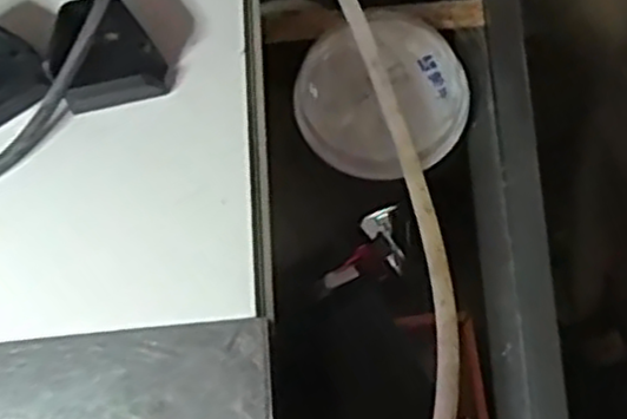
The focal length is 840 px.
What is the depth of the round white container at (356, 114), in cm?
41.5
